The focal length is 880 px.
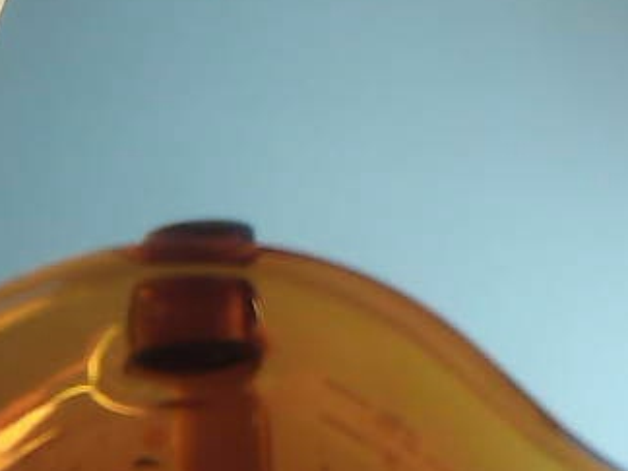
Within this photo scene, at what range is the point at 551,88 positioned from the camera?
2.287m

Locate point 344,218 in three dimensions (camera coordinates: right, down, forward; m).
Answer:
(0.070, -0.041, 2.056)

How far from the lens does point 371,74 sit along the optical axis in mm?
2288

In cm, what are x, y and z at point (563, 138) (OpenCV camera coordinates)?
(62.4, -24.3, 220.1)

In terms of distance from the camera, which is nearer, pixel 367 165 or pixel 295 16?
pixel 367 165

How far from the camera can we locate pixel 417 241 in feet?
6.672

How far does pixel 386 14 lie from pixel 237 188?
708mm

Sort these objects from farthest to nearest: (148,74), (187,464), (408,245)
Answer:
1. (148,74)
2. (408,245)
3. (187,464)

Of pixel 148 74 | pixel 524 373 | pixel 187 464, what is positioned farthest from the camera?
pixel 148 74

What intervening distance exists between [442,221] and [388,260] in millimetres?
169

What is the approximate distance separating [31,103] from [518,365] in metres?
1.328

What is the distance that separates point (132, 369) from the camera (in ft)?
0.251

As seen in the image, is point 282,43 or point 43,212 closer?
point 43,212

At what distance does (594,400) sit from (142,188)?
3.603 ft

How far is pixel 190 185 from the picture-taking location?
2.084m

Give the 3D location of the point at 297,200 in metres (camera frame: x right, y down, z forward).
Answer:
(-0.039, -0.082, 2.075)

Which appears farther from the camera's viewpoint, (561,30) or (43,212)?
(561,30)

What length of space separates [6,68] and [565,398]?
157.0 cm

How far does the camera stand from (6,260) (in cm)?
196.2

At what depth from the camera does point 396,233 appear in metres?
2.040

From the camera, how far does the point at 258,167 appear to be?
6.943 ft

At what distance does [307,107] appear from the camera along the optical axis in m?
2.221

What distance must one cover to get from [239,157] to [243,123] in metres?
0.108
